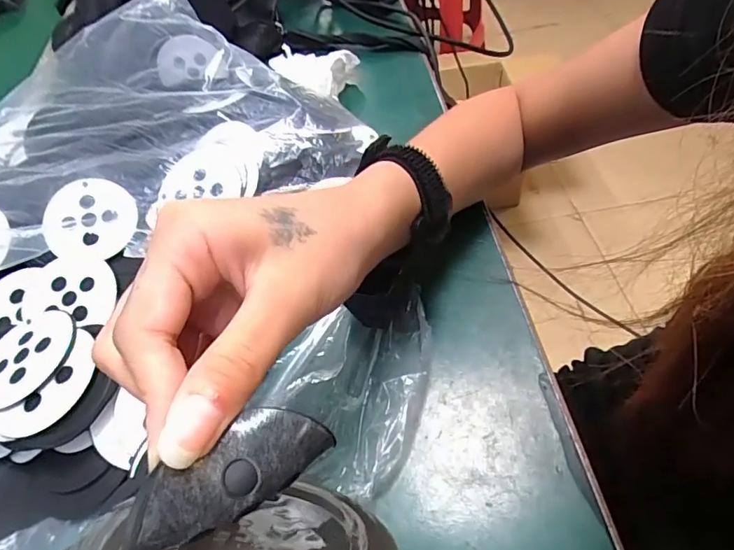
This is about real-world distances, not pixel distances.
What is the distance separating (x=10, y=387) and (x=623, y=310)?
1311mm

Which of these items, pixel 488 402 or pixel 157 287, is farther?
pixel 488 402

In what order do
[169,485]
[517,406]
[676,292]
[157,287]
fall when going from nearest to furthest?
[169,485] < [157,287] < [517,406] < [676,292]

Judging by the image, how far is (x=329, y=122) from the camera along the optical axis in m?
0.359

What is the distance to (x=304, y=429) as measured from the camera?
0.476 feet

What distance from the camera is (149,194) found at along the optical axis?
32.3 centimetres

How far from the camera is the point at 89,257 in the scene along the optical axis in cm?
32.0

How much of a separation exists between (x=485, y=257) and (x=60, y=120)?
1.158 feet

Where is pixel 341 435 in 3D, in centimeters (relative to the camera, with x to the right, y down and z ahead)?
(-1.4, 8.7, 25.7)

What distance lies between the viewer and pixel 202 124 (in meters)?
0.354

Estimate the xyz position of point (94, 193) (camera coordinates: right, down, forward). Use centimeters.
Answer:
(-19.2, -5.7, 33.7)

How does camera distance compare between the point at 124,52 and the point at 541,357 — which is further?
the point at 124,52

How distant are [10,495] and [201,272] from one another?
0.707 feet

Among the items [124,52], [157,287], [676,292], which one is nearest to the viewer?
[157,287]

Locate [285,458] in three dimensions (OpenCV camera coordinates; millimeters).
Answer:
(-24, 55, 142)

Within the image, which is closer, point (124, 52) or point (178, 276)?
point (178, 276)

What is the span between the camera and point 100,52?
16.58 inches

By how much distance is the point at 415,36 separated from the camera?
49.9 centimetres

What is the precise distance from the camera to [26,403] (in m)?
0.251

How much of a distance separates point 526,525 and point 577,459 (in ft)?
0.138

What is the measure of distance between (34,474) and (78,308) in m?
0.099

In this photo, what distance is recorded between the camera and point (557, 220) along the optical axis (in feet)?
4.191

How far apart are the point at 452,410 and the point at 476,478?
3.6 cm
